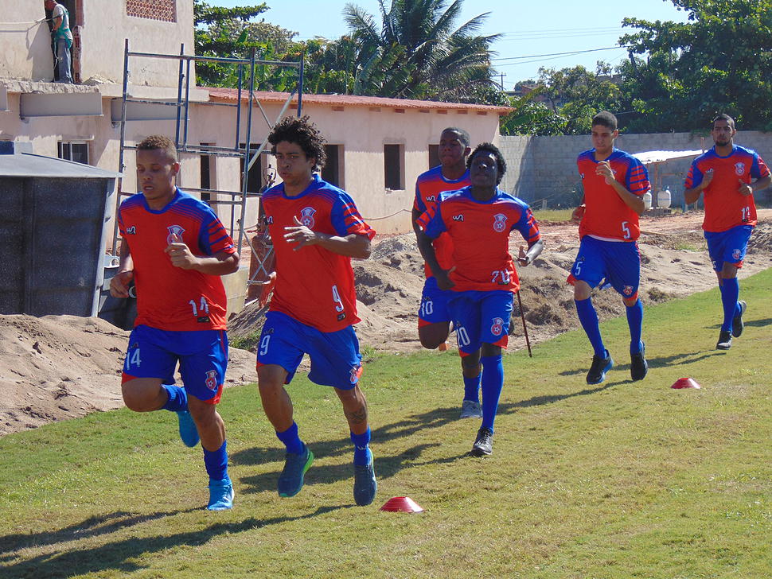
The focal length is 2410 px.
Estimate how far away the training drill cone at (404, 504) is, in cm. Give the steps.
Opposite edges: (380, 507), (424, 510)
Real size ≈ 19.3 cm
Size in the image = sqrt((424 - 380)^2 + (510 - 507)^2) = 44 px
Distance from the camera = focal length * real size / size in the image = 2410 * 19.3 / 44 = 1057.1 cm
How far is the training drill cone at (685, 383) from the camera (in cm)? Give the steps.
Opposite edges: (671, 386), (700, 386)
Real size ≈ 19.4 cm
Size in the image = 700 - 671 = 29 px
Distance from the camera = focal length * real size / size in the image = 2410 * 19.4 / 29 = 1612.2 cm
